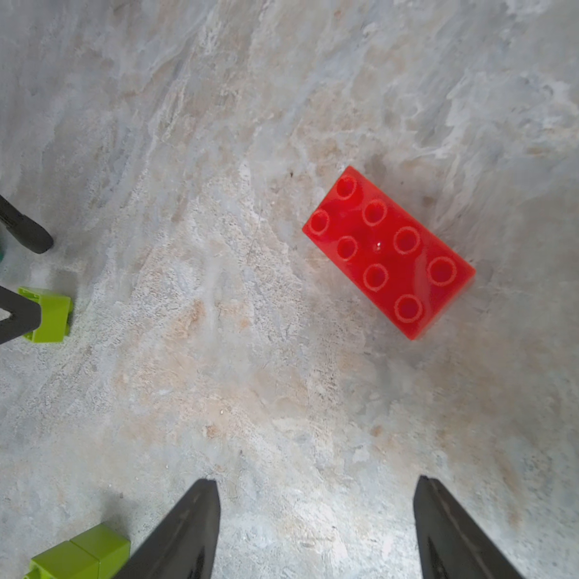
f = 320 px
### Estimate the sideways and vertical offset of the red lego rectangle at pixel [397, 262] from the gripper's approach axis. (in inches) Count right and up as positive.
[1.2, 1.8]

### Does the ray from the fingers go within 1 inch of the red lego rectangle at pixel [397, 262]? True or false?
False

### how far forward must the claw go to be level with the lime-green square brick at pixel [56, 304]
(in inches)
5.7

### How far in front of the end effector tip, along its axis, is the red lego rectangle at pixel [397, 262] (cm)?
5.5

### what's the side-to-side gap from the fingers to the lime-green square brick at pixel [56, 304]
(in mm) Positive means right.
-186

